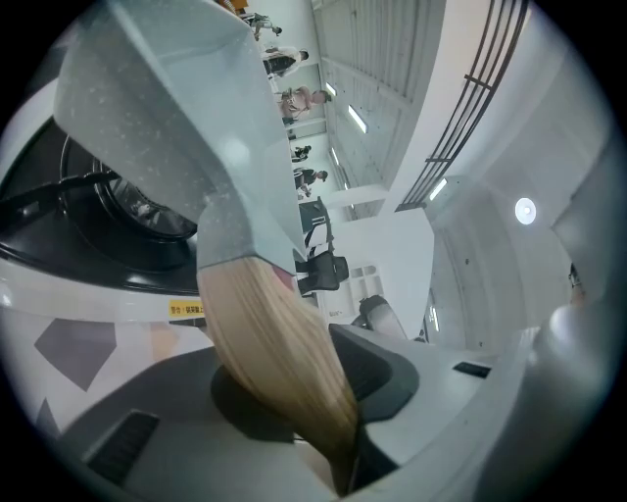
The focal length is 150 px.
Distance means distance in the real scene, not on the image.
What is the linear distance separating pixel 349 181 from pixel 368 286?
12.380ft

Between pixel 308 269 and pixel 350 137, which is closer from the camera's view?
pixel 308 269

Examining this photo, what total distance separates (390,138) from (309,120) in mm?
3954

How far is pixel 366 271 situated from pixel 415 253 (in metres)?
1.245

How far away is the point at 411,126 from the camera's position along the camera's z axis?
4.345 feet

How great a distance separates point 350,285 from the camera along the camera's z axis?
285.0cm

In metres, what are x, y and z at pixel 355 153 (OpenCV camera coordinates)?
(1.243, -2.886, 3.903)

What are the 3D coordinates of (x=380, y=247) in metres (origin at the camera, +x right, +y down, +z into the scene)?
(1.435, -0.034, 3.009)

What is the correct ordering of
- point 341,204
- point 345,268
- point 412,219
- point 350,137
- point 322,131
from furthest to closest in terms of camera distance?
1. point 322,131
2. point 350,137
3. point 412,219
4. point 341,204
5. point 345,268

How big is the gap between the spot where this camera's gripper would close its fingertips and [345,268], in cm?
169.9

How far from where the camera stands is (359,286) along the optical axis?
2.831 meters

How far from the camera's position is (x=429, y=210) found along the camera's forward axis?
443.6 centimetres

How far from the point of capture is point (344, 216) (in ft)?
16.395

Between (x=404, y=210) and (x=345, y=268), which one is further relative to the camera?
(x=404, y=210)

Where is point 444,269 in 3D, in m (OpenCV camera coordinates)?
(5.192, 0.798, 4.722)

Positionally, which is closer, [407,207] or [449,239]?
[407,207]

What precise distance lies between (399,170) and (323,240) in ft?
5.430

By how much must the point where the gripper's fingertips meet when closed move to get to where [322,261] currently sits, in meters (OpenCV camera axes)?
(0.104, 0.099, 1.721)

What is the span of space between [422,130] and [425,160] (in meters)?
0.826

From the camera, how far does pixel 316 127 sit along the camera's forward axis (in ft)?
15.481

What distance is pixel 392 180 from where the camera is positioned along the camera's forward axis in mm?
2245

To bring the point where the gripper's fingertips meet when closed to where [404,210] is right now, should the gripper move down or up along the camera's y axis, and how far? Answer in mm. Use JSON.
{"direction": "up", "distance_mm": 1010}

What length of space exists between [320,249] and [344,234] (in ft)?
2.224

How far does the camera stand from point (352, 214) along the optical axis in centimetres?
498.3

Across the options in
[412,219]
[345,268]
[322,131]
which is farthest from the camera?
[322,131]

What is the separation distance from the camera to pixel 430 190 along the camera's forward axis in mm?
2779
